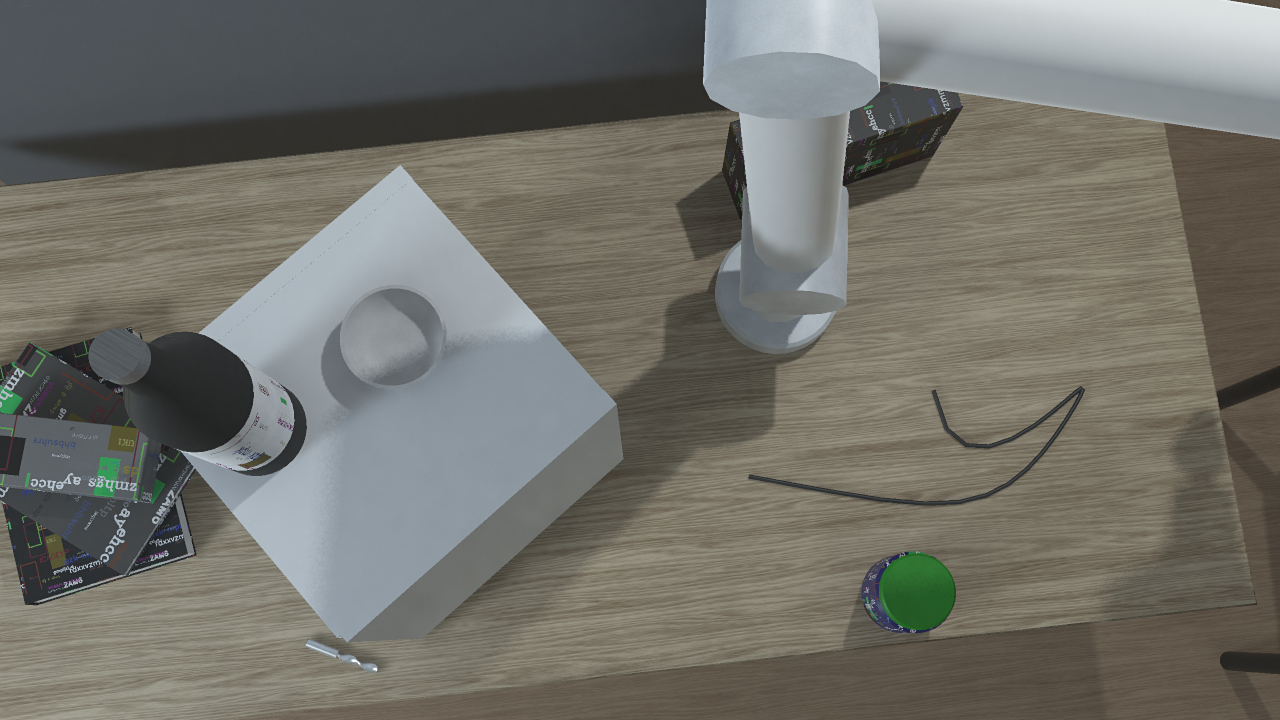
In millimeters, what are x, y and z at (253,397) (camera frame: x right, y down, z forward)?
(-263, 26, 936)

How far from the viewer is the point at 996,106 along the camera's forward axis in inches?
59.78

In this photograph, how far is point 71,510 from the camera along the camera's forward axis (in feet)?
4.576

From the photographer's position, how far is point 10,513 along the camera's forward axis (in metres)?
1.407

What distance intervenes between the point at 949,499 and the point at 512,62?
667 millimetres

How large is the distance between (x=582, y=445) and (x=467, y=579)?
237 millimetres

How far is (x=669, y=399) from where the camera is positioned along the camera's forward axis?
1457mm

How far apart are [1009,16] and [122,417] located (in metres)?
1.011

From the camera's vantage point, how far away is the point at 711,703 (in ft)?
6.659

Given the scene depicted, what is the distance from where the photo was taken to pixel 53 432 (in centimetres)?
137.0

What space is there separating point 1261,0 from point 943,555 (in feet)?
4.368

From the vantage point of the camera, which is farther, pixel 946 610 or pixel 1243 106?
pixel 946 610

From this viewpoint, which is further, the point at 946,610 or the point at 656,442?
the point at 656,442

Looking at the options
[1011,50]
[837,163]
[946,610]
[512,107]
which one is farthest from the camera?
[512,107]

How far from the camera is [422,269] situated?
1.109 metres

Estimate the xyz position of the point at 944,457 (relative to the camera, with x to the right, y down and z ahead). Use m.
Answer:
(0.320, 0.103, 1.444)

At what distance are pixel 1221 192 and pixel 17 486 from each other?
1.785 meters

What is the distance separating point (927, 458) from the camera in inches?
56.86

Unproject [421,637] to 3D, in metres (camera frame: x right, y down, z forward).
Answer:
(-0.222, 0.282, 1.397)

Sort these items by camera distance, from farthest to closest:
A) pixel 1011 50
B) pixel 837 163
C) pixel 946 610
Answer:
1. pixel 946 610
2. pixel 837 163
3. pixel 1011 50

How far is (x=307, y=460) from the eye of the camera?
1.080m

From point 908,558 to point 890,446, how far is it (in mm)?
163

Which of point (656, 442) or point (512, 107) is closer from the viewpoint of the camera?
point (656, 442)
